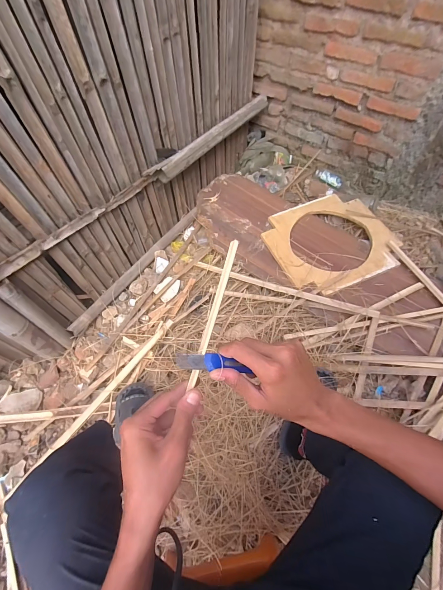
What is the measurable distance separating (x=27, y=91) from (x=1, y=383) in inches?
33.03

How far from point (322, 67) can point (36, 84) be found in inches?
43.61

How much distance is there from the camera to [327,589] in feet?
1.172

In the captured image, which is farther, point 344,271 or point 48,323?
point 344,271

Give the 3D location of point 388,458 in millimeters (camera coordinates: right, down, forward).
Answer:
(195, 194, 307)

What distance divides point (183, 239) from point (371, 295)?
0.816 m

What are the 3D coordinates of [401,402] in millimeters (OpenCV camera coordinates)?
(562, 343, 841)

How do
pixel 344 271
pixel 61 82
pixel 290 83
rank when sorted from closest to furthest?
pixel 61 82 → pixel 344 271 → pixel 290 83

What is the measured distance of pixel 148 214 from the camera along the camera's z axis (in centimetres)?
112.6

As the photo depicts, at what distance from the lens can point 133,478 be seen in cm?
25.4

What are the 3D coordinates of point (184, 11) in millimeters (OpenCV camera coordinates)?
(-112, -834, 884)

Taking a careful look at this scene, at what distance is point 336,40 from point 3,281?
57.09 inches

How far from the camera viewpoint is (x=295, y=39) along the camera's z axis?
1217 mm

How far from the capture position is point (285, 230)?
3.998 ft

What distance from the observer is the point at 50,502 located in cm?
31.4

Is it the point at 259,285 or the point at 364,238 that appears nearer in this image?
the point at 259,285

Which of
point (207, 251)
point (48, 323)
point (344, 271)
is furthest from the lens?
point (207, 251)

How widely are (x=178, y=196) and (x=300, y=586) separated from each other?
4.141 feet

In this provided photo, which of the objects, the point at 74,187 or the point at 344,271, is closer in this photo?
the point at 74,187

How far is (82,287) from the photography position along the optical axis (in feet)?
3.215

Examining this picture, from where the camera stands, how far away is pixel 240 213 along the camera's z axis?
1.292 m

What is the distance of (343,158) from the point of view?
4.540ft

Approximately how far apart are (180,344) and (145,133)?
725mm
